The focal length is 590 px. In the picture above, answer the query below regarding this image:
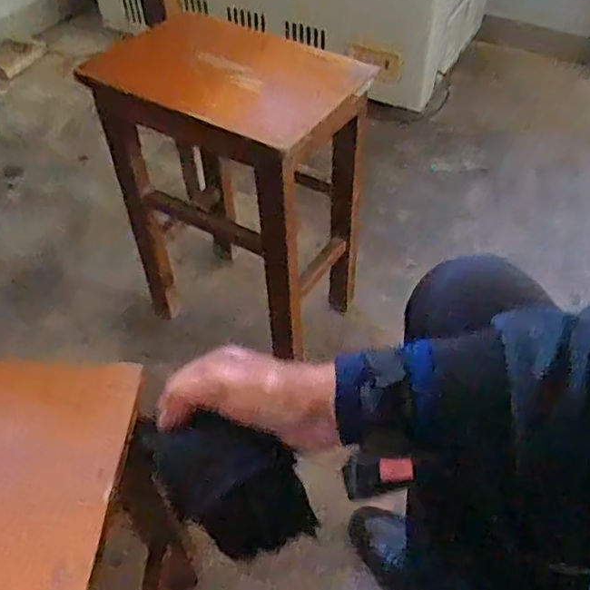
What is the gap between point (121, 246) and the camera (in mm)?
1336

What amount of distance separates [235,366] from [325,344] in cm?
79.0

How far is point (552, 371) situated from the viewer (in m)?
0.399

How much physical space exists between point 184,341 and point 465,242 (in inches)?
28.24

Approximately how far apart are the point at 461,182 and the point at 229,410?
4.007ft

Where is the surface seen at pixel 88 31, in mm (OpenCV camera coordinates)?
(-628, -805, 1923)

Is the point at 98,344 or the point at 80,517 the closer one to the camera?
the point at 80,517

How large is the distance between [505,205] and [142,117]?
3.310 feet

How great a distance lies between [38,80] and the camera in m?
1.848

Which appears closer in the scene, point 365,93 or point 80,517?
point 80,517

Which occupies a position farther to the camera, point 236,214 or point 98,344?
point 98,344

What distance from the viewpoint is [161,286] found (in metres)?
1.116

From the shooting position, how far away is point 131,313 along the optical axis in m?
1.134

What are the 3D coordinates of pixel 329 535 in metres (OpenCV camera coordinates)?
(0.048, 0.327, 0.786)

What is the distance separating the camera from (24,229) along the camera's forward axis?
4.501ft

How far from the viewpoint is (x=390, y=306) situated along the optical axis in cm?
120.9

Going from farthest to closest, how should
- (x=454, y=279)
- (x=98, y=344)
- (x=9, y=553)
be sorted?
1. (x=98, y=344)
2. (x=454, y=279)
3. (x=9, y=553)

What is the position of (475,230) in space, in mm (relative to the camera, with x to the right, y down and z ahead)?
(450, -161, 1466)

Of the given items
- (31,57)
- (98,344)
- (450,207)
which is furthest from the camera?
(31,57)

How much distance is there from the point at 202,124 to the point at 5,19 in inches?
49.85

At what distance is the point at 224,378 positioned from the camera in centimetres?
43.0

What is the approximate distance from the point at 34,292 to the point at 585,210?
144.9 centimetres

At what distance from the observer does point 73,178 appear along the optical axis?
145.5cm
